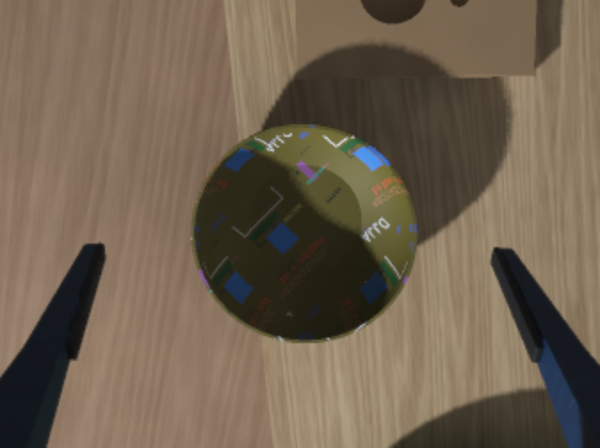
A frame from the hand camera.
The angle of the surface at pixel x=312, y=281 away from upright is 62°.
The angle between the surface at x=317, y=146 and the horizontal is 38°.
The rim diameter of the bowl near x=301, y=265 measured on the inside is 3 in.
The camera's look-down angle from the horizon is 75°.
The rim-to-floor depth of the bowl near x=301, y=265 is 1 in.
